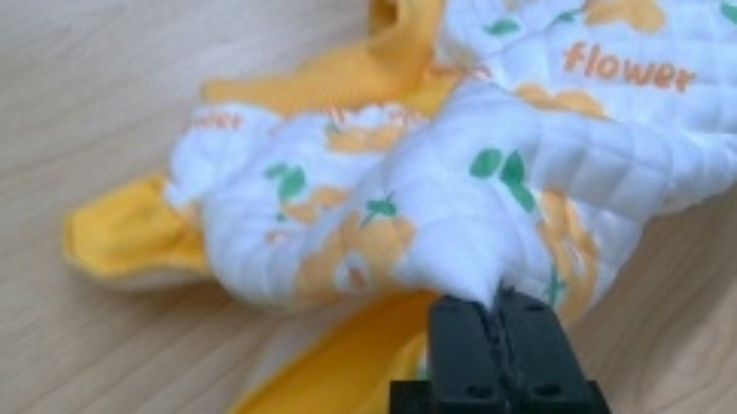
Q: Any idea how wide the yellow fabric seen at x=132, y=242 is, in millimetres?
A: 39 mm
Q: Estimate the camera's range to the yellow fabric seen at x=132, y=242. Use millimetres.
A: 191 mm
